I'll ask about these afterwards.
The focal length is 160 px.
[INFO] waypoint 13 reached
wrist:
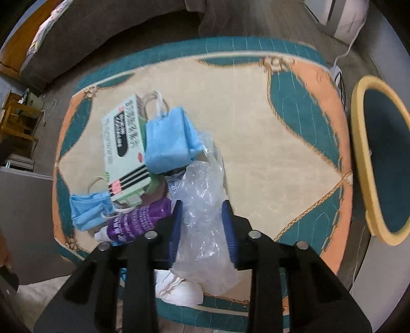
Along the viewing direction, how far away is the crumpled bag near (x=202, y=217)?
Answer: Roughly 11.3 centimeters.
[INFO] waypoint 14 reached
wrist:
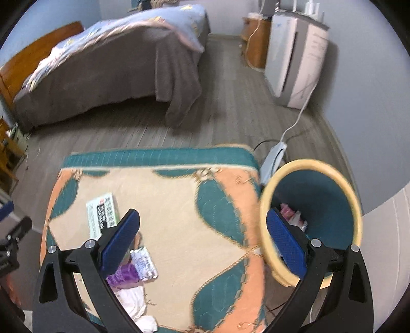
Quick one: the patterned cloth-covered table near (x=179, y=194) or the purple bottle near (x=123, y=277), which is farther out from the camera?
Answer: The patterned cloth-covered table.
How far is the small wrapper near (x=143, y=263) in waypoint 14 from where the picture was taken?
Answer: Roughly 21.1 centimeters.
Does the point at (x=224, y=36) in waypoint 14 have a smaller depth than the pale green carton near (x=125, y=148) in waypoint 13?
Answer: Nope.
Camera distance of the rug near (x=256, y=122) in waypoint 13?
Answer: Roughly 15.6 centimeters.
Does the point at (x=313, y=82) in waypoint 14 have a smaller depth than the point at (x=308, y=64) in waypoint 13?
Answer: Nope.
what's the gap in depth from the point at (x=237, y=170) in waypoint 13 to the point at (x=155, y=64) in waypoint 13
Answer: Roughly 4.2 centimeters.
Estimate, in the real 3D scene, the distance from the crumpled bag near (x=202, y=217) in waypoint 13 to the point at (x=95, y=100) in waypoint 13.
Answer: Roughly 27.7 centimeters.
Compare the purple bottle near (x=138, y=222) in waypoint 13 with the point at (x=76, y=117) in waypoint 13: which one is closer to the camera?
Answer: The purple bottle near (x=138, y=222) in waypoint 13.
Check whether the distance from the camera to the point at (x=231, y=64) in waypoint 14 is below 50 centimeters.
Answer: Nope.
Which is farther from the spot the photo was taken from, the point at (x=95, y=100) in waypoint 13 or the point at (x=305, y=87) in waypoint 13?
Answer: The point at (x=95, y=100) in waypoint 13.
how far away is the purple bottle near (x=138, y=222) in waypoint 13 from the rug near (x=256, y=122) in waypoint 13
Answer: Roughly 15.8 centimeters.
